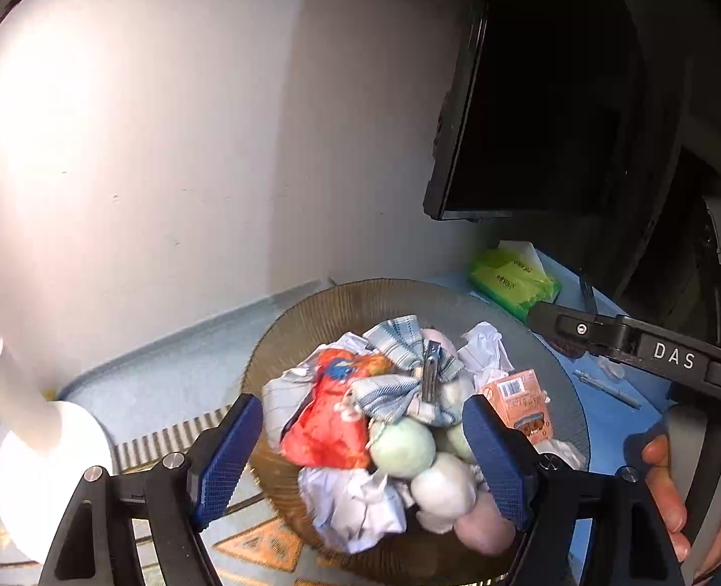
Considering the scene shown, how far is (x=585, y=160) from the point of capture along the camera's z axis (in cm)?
32.4

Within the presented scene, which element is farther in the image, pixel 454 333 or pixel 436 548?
pixel 454 333

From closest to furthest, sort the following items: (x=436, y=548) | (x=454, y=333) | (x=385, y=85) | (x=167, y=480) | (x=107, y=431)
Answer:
1. (x=167, y=480)
2. (x=436, y=548)
3. (x=107, y=431)
4. (x=385, y=85)
5. (x=454, y=333)

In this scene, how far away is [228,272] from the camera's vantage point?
0.875 feet

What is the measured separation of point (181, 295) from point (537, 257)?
473 mm

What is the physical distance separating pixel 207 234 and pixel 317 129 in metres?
0.13

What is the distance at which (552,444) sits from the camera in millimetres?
166

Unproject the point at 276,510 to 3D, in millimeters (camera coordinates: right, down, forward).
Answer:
(-43, 110, 125)

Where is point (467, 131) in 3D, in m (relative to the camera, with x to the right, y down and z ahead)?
(0.077, -0.117, 0.193)

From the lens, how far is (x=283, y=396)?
0.19 meters

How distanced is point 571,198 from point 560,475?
43.4 centimetres

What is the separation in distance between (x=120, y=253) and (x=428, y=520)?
0.30m

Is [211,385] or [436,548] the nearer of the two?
[436,548]

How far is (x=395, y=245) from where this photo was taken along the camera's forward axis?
1.254 ft

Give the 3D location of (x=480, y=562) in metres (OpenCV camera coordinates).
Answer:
(0.072, 0.158, 0.121)

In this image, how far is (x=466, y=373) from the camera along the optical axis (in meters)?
0.21

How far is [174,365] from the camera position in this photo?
0.26 metres

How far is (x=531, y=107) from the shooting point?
0.21 meters

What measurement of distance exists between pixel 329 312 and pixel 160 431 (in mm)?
185

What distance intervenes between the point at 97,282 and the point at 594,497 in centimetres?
31.4

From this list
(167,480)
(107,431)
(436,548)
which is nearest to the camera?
(167,480)

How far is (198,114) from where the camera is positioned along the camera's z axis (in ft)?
0.57

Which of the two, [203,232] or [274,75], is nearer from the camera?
[274,75]
